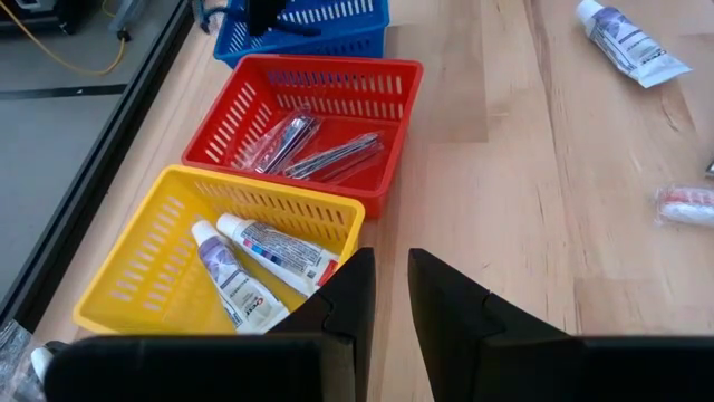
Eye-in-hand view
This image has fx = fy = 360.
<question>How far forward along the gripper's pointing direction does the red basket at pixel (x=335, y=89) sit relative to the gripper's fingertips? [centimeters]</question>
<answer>21.1</answer>
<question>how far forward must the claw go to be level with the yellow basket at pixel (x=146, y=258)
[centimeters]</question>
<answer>12.1</answer>
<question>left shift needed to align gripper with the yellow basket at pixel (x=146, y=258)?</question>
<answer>yes</answer>
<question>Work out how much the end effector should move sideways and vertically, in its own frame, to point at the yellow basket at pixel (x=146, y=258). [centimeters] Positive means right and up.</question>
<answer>(-15.7, -6.4)</answer>
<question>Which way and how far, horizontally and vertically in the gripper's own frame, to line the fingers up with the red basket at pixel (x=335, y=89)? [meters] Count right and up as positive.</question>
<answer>(-0.031, 0.042)</answer>
